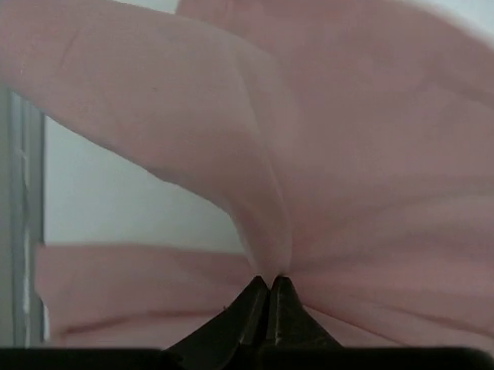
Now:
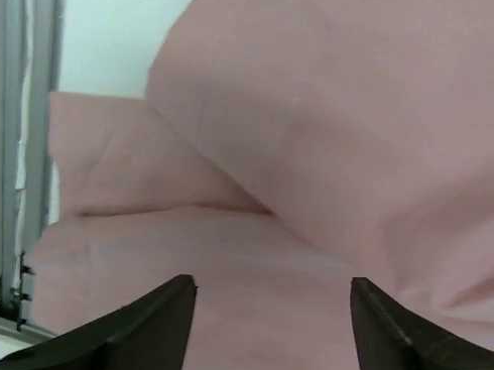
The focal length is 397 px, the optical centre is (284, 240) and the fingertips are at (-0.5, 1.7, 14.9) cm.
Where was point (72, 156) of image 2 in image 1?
[54, 289]
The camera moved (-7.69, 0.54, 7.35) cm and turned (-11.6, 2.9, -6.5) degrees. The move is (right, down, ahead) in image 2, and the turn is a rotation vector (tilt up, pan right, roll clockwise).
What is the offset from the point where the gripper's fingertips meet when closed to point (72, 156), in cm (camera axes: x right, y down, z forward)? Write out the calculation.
In image 1: (54, 289)
Lens distortion: small
Without the rotation = (54, 289) rotated by (11.6, -2.9, 6.5) degrees = (26, 180)
Disparity in x = 26 − 72 = -46 px
Pixels from centre = 26 − 284 = -258 px
Depth = (focal length × move right − pixels from centre × move ahead) / disparity = (397 × (-7.69) − (-258) × 7.35) / (-46) = (-3052.93 − (-1896.3)) / (-46) = -1156.63 / (-46) = 25.1 cm
Right of the camera ≈ -13.6 cm
Down from the camera ≈ -5.3 cm
From the fingertips = (right, down, depth) − fingertips = (-13.6, -5.3, 25.1) − (-0.5, 1.7, 14.9) = (-13.1, -7.0, 10.2) cm
If I closed now, would that point be between the fingertips? no
